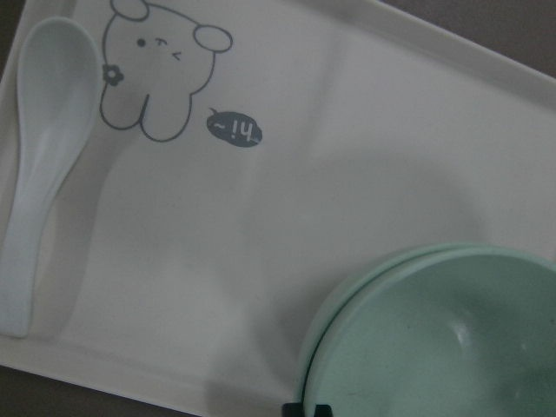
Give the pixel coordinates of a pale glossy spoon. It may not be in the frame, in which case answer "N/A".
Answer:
(39, 174)
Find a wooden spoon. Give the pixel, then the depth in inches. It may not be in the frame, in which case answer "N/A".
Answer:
N/A
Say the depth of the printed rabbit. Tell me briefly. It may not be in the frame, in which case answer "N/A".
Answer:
Estimated at 8 in.
